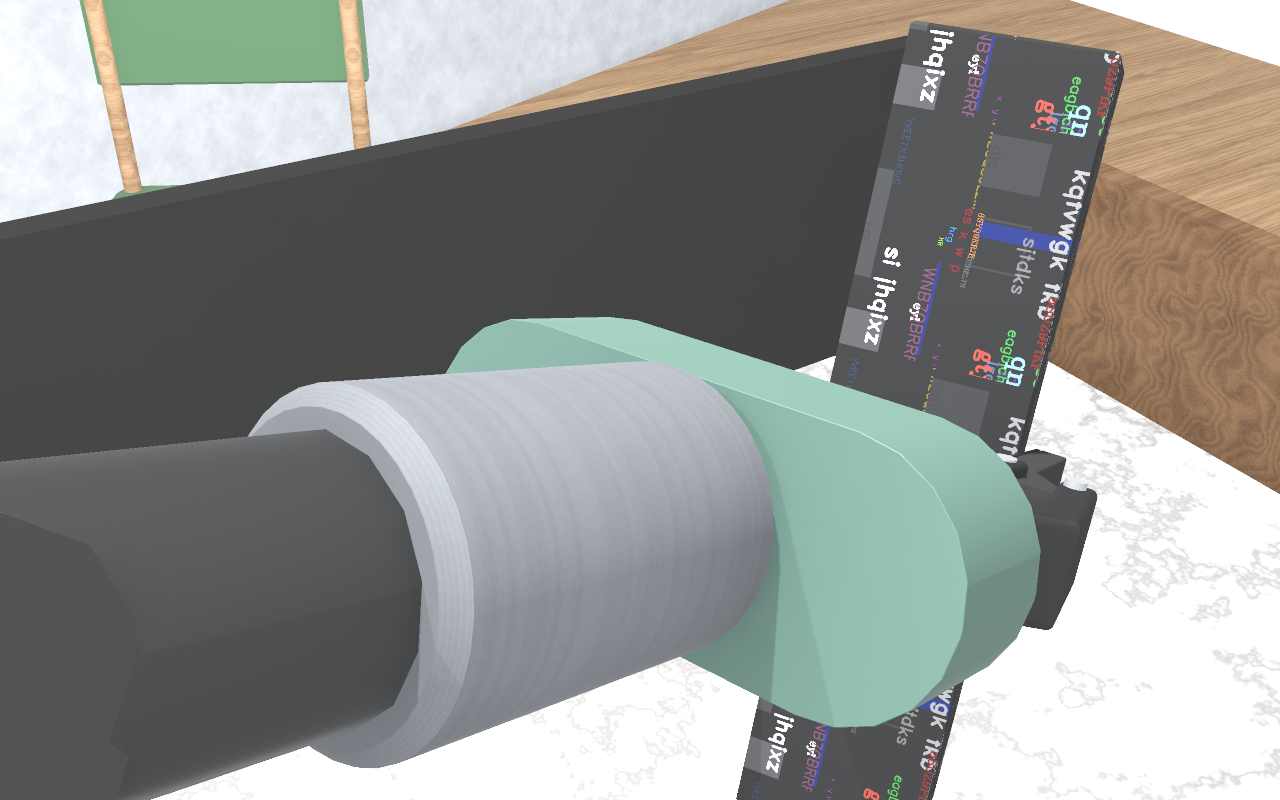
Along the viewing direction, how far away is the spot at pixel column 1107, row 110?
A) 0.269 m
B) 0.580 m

A

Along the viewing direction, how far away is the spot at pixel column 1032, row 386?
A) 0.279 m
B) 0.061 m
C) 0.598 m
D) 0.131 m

A

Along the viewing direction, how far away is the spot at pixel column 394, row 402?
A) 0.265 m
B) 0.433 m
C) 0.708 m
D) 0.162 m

D

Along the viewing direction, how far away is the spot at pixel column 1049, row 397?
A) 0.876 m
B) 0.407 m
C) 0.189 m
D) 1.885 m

A

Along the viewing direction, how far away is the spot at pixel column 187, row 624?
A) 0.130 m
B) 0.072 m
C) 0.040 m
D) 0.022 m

A

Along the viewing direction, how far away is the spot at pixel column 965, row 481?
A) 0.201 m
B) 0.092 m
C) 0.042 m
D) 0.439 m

A

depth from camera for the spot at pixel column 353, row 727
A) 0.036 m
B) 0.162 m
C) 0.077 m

B

